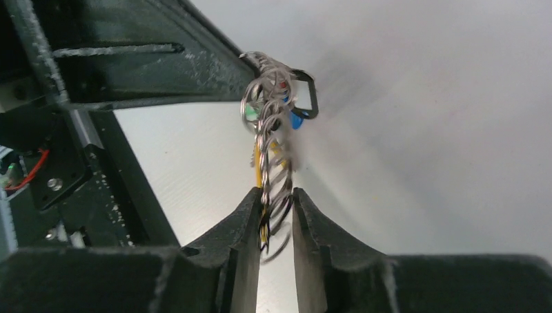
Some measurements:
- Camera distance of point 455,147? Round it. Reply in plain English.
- Estimated at 24 centimeters.
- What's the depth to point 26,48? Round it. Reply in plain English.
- Depth: 12 centimeters.
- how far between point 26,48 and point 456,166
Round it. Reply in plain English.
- About 27 centimeters apart.
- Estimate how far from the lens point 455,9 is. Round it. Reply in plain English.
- It's roughly 28 centimeters from the lens.
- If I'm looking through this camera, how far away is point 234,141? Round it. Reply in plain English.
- It's roughly 30 centimeters from the lens.
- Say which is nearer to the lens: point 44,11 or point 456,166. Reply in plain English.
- Point 44,11 is nearer the lens.
